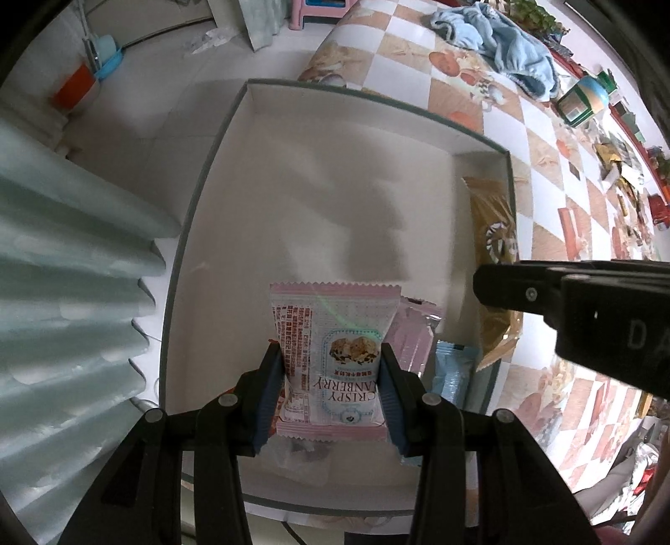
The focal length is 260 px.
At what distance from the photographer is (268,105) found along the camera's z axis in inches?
6.36

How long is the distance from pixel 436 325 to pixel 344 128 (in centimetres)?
16.4

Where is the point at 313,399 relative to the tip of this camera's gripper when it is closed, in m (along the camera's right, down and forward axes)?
(-0.007, 0.017, -0.022)

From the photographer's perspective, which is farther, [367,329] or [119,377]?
[119,377]

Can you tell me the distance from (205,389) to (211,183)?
141mm

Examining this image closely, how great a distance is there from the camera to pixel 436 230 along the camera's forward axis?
0.572ft

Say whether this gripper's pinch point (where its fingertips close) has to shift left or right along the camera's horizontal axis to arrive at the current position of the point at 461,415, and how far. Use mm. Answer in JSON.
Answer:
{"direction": "right", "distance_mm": 41}

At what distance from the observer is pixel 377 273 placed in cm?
16.9

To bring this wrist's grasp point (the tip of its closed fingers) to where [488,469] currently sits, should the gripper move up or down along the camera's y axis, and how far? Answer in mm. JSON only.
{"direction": "down", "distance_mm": 19}

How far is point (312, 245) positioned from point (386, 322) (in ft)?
0.275

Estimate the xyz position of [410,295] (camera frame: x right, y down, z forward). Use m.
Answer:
(0.054, 0.007, 0.169)

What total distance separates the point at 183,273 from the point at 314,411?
109 millimetres

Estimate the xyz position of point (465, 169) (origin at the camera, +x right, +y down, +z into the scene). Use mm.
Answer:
(114, -98, 181)

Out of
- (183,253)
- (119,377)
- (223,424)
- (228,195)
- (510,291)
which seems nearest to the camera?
(223,424)

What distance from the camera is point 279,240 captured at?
0.167 metres

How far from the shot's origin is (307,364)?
4.21 inches

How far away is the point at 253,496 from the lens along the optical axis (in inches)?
5.10

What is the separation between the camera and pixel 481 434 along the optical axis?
0.061m

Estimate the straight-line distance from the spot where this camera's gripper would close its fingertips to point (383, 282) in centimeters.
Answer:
6.4

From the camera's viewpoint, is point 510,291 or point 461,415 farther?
point 510,291

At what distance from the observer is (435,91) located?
193 millimetres

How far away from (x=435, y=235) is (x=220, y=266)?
153mm

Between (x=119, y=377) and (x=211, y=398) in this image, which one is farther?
(x=119, y=377)

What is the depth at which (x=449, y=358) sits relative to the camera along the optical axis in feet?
0.524

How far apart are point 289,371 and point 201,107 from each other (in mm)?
1147

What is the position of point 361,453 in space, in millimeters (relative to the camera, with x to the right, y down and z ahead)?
(22, 120, 155)

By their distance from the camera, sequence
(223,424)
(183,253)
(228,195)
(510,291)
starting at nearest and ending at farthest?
(223,424) → (510,291) → (183,253) → (228,195)
